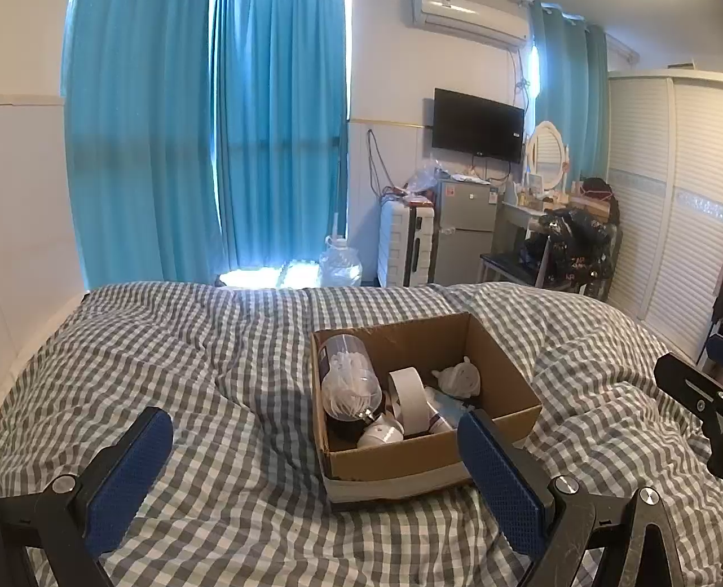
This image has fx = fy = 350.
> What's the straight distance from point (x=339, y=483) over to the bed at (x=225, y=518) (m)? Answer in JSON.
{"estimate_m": 0.108}
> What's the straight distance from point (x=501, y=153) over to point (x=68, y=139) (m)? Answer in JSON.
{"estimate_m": 2.568}
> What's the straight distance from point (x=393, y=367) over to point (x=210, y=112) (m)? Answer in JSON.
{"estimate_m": 2.268}
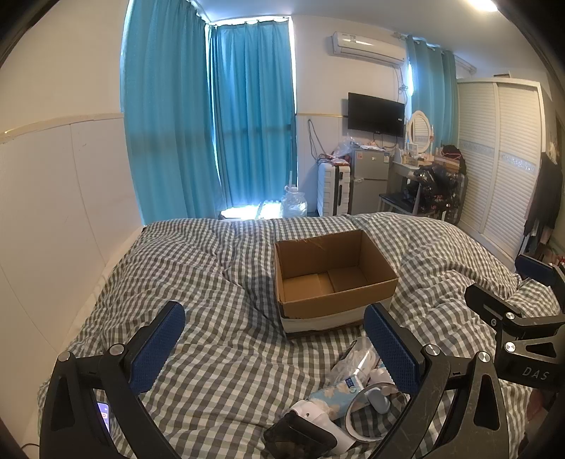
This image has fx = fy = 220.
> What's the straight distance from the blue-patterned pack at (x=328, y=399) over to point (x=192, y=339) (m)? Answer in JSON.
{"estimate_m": 0.227}
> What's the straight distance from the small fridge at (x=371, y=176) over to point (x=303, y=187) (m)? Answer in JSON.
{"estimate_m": 0.815}
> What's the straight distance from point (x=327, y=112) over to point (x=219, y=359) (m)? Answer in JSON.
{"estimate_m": 2.512}
